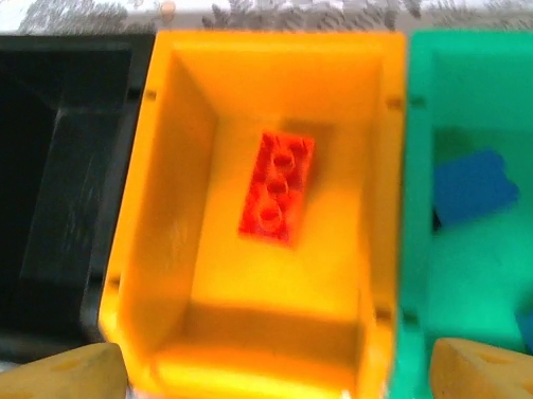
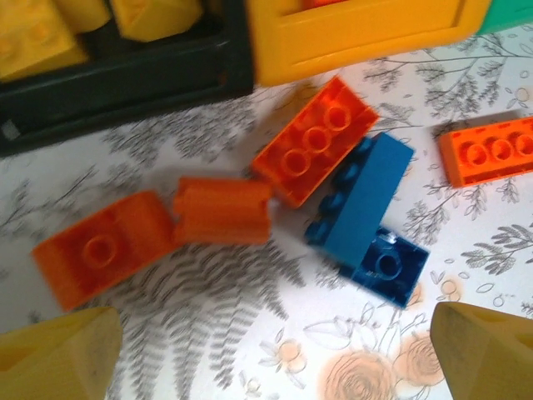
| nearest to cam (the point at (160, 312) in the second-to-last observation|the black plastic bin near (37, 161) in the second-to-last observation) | The point at (160, 312) in the second-to-last observation. |
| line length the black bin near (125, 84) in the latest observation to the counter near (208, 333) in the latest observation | 0.12 m. |
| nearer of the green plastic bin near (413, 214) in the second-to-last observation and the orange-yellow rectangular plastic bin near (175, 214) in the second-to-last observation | The green plastic bin. |
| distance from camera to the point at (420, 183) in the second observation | 0.19 m. |
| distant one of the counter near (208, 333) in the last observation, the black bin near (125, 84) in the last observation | The counter. |
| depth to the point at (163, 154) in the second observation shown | 0.17 m. |
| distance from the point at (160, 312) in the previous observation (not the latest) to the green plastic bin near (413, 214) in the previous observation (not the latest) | 0.13 m. |
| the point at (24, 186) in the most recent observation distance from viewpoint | 0.16 m. |
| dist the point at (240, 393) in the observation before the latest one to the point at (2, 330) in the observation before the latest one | 0.14 m. |
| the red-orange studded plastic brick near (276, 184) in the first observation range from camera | 0.23 m. |
